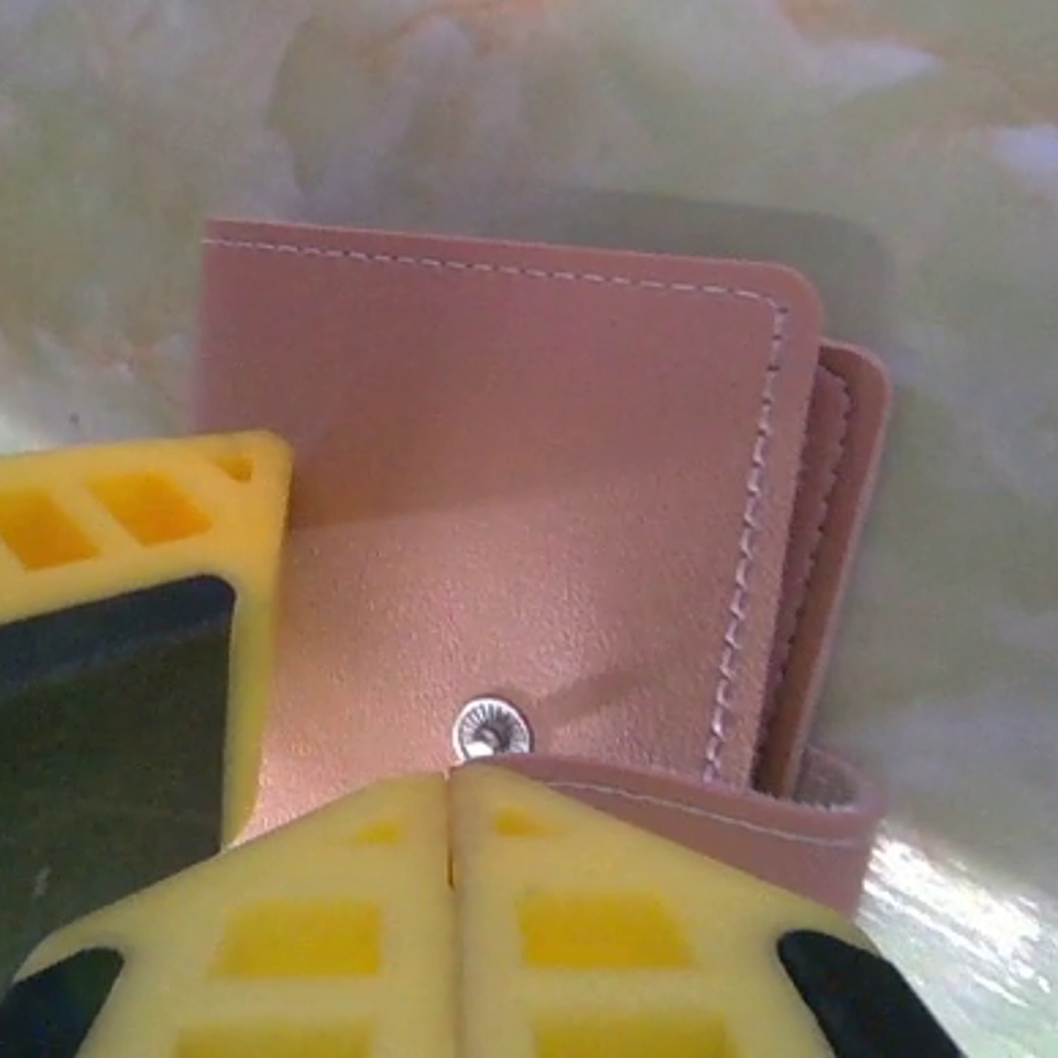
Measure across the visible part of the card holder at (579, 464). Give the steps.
Actual size ≈ 5.2 cm
Edge pixels: (522, 755), (560, 249)
Apparent size = √((560 − 522)² + (755 − 249)²) = 507 px
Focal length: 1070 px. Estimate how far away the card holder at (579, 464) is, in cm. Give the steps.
Depth = focal length × actual size / apparent size = 1070 × 5.2 / 507 = 11.0 cm
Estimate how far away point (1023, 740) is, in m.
0.10
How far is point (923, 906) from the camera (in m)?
0.11
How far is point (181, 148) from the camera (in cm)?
14.4
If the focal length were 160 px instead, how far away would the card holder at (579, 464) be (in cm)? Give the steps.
Depth = focal length × actual size / apparent size = 160 × 5.2 / 507 = 1.6 cm
